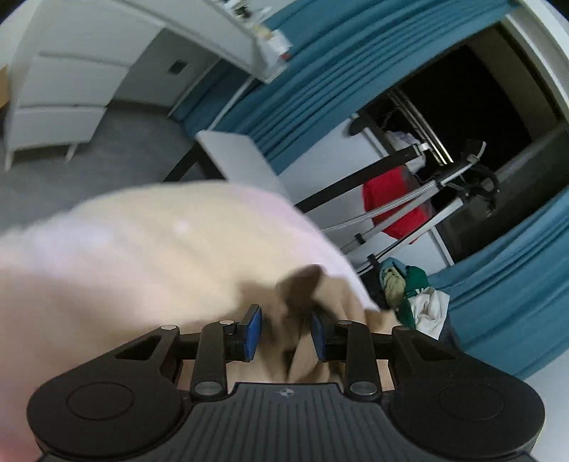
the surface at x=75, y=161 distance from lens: 783 millimetres
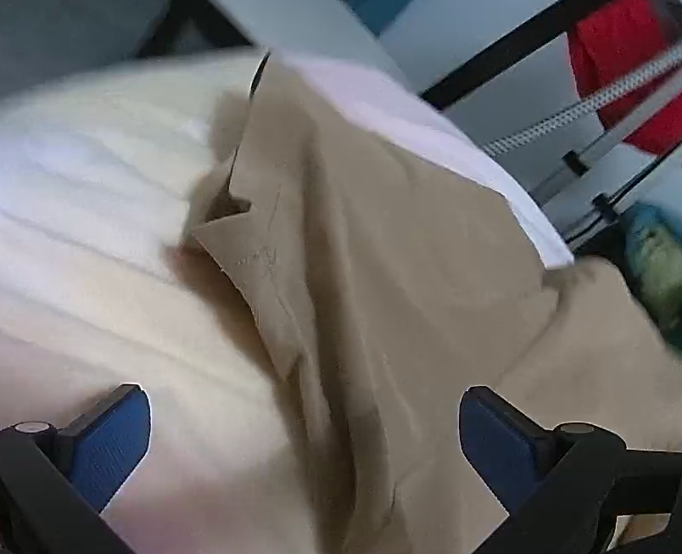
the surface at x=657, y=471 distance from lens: 86 millimetres
